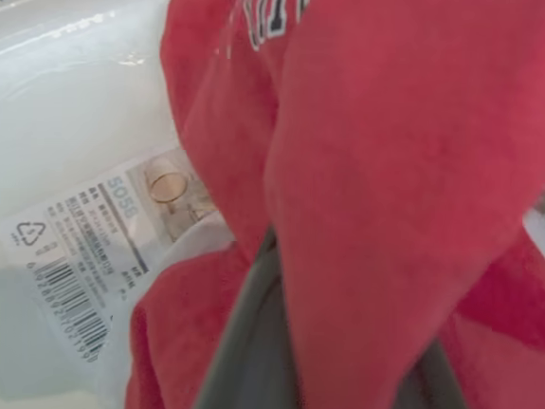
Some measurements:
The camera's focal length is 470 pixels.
Prompt: Any barcode sticker in view?
Response: Yes.

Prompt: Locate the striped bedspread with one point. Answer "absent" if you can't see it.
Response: absent

Prompt: Point x=146, y=197: less than 400mm from camera?
Response: Yes.

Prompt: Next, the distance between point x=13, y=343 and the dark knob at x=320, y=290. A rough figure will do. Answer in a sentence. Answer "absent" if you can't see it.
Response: absent

